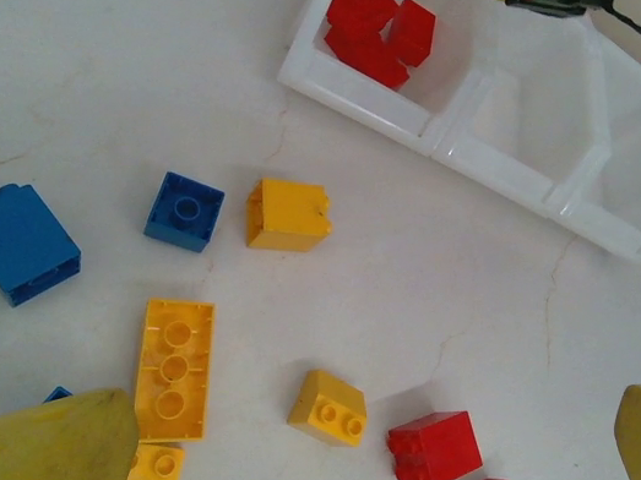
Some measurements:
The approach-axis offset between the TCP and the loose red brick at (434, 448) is 119 millimetres.
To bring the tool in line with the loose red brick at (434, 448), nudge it right.
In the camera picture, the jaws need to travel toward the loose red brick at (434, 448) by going down.
